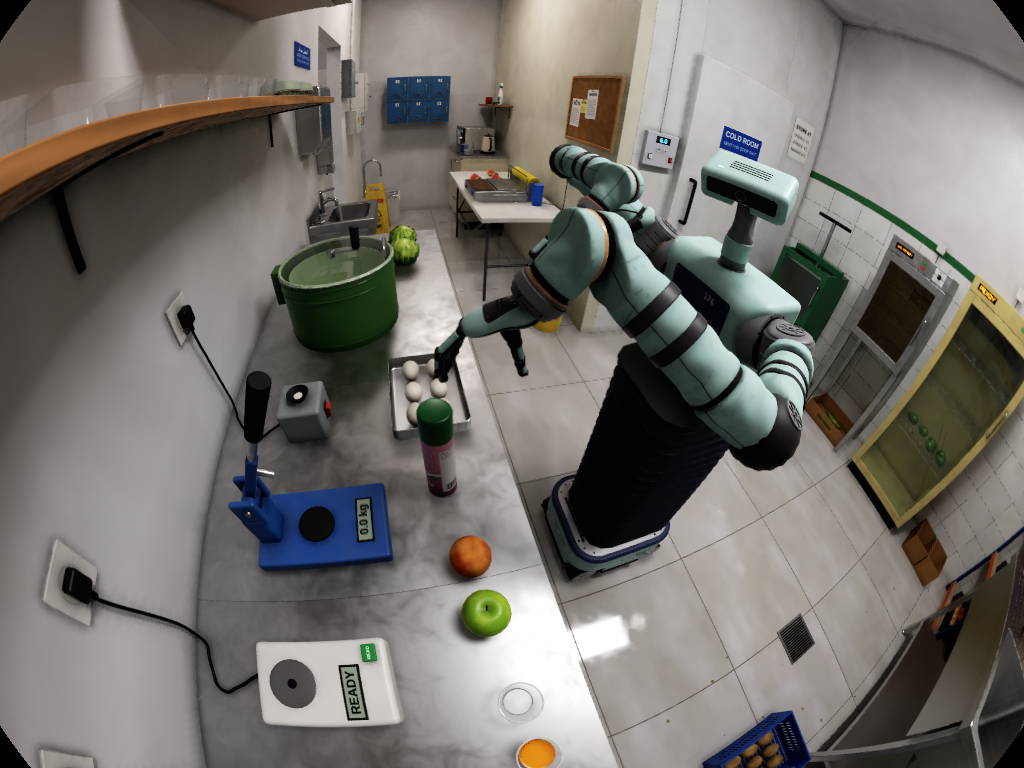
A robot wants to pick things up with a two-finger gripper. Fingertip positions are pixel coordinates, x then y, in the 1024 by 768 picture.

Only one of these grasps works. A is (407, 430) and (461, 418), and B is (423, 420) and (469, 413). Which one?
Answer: A

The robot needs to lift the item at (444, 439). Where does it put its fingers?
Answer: [[411, 427], [459, 422]]

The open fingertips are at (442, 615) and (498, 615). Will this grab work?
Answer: No

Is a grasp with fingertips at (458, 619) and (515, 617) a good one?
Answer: Yes

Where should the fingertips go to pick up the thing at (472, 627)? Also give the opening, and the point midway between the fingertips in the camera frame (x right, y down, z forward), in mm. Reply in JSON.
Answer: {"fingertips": [[456, 610], [516, 617]], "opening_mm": 90, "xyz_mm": [-38, 342, 478]}

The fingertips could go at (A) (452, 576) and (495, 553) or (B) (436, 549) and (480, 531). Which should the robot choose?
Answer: A

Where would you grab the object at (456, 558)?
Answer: [[444, 559], [497, 558]]

